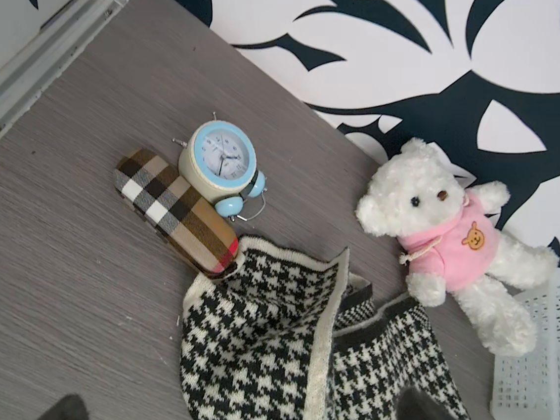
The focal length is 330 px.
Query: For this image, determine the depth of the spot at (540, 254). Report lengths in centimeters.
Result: 56.6 cm
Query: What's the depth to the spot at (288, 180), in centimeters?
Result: 49.7 cm
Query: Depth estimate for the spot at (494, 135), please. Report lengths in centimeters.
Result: 54.1 cm
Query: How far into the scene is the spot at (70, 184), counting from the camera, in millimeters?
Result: 336 mm
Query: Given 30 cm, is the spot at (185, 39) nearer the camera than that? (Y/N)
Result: N
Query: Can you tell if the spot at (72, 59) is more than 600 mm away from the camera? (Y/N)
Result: N
